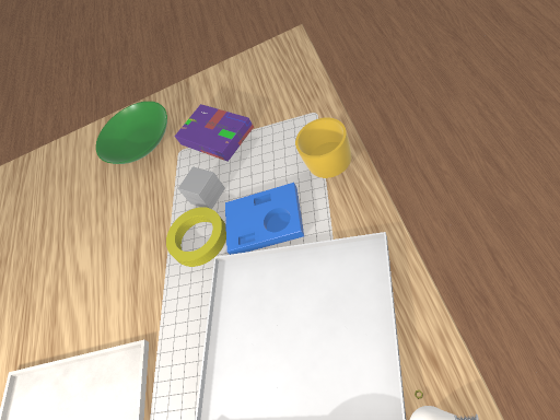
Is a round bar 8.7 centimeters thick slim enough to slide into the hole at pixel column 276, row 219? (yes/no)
no
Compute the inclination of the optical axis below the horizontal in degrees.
51
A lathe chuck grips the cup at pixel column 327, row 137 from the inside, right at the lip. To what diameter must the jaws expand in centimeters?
8.2
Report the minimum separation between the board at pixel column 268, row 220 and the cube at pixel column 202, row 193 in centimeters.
3.3
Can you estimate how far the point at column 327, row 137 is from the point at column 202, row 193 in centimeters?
25.3
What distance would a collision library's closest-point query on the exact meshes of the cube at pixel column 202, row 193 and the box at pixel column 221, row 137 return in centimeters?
5.9
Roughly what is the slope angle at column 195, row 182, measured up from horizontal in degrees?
0
